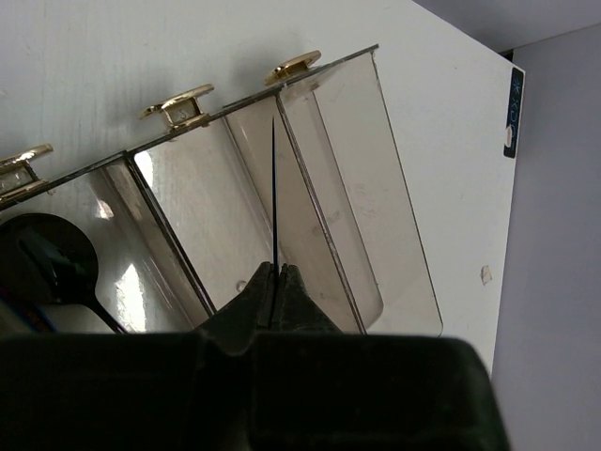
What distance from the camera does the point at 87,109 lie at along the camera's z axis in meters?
0.189

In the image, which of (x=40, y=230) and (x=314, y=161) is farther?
(x=314, y=161)

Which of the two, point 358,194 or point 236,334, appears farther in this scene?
point 358,194

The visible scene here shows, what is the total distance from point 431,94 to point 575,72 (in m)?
0.222

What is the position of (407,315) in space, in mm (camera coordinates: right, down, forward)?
(105, 80, 341)

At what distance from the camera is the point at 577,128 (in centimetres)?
43.6

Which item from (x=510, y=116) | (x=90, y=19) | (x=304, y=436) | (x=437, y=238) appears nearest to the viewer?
(x=304, y=436)

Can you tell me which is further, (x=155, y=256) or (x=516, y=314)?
(x=516, y=314)

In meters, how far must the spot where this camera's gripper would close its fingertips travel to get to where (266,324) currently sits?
0.065

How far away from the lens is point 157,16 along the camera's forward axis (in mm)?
204

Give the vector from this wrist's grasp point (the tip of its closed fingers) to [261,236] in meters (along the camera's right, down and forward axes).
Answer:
(-0.017, -0.012, 0.110)

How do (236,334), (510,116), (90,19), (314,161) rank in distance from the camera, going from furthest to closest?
(510,116) → (314,161) → (90,19) → (236,334)

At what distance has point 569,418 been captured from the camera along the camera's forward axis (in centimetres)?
44.7

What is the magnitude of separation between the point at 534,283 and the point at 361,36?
387 mm

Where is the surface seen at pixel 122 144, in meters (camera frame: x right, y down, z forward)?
(-0.093, -0.046, 0.200)

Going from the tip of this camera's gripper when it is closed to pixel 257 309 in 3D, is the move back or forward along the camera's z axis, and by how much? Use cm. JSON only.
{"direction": "back", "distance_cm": 5.6}

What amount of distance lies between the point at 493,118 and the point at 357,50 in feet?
0.772

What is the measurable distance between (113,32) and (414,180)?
0.276m

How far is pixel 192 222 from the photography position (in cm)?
22.8

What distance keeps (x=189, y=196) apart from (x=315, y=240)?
0.268 feet

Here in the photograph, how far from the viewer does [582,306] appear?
0.436 m

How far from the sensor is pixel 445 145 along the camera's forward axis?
38.4cm

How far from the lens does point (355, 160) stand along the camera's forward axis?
0.915 ft

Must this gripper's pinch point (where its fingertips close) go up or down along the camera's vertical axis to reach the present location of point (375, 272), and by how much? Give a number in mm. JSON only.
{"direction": "down", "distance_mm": 23}

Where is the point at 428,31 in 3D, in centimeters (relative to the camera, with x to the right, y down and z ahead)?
(12.9, -18.9, 34.9)

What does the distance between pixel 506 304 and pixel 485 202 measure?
15.8 cm

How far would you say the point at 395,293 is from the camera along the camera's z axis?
33.8 centimetres
